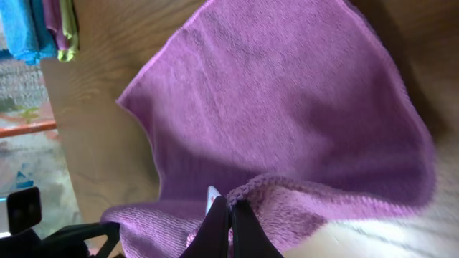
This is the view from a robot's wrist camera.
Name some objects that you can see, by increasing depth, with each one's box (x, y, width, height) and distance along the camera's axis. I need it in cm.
- blue towel: [0, 0, 57, 64]; 39.5 cm
- green towel: [57, 0, 22, 62]; 42.7 cm

